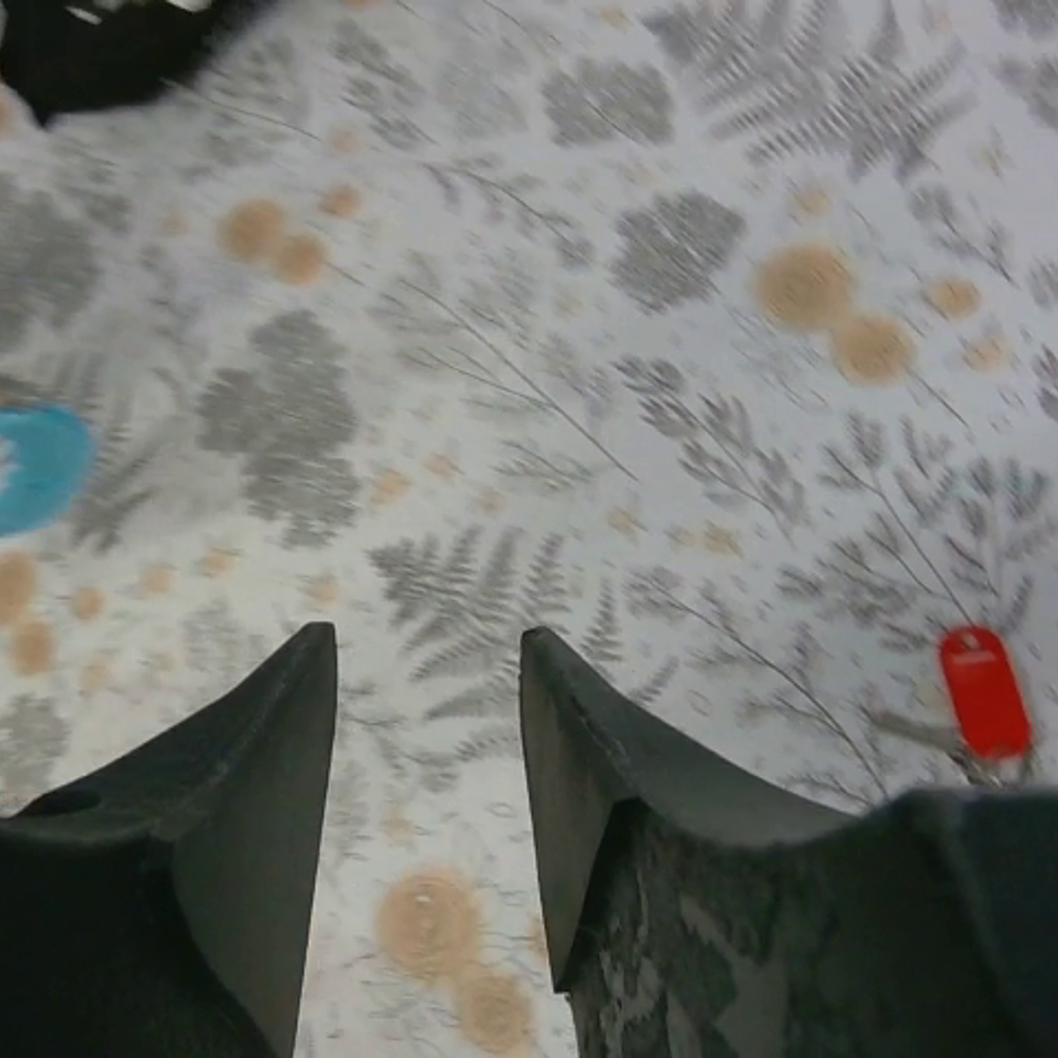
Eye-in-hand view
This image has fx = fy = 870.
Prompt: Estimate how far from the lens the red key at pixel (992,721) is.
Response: 12.1 inches.

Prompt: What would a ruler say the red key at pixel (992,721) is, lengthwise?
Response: 1.9 inches.

